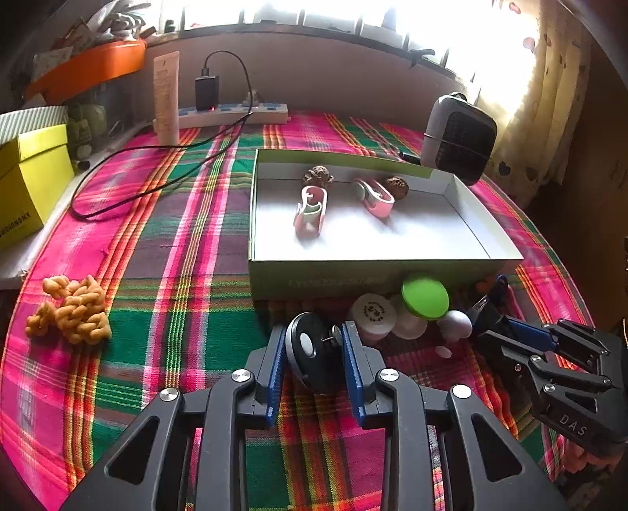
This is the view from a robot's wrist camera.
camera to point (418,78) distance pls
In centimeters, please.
46 centimeters
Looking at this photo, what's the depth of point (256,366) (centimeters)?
8 centimeters
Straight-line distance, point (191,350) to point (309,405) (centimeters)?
7 centimeters
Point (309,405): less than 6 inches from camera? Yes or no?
Yes
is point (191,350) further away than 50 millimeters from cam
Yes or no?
Yes
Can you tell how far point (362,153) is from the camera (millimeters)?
312 millimeters
